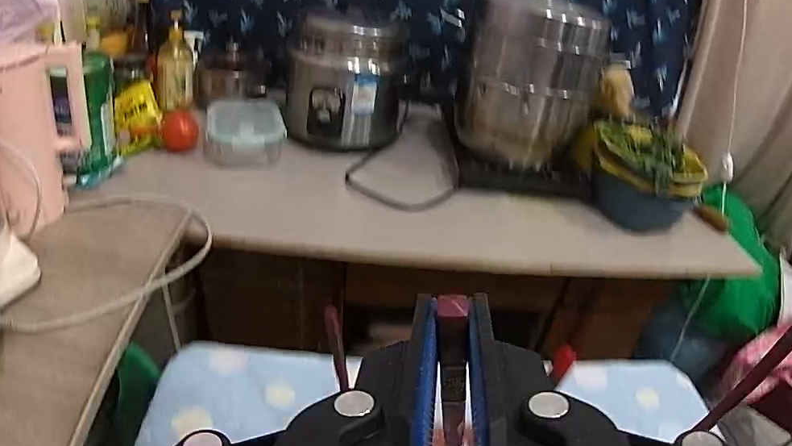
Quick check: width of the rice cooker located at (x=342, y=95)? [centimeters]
22.2 cm
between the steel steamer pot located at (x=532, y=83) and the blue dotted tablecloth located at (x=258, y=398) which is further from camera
The steel steamer pot
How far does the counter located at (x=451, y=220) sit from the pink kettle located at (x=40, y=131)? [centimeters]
65.9 cm
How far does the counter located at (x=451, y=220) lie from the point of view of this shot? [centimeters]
82.6 cm
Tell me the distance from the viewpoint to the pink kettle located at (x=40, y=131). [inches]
19.5 in
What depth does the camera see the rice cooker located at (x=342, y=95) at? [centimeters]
89.9 cm
